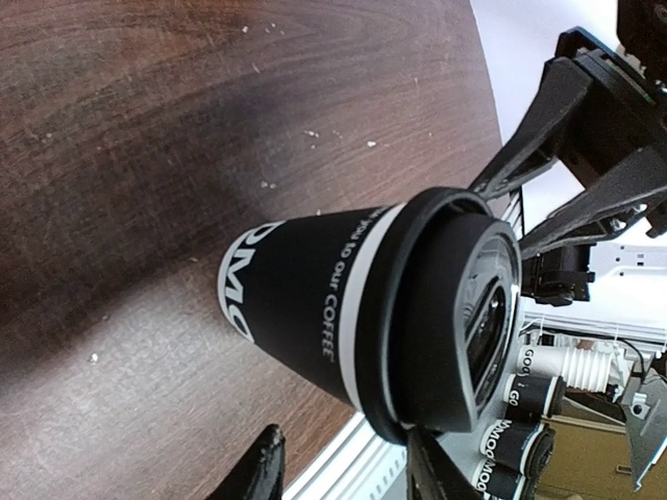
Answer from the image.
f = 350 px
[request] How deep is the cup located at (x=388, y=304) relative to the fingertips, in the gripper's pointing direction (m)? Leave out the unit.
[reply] 0.013
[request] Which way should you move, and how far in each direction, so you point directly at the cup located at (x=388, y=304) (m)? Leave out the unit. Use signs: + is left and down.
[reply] (-0.010, -0.040)
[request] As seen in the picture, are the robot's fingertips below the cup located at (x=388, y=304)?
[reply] yes
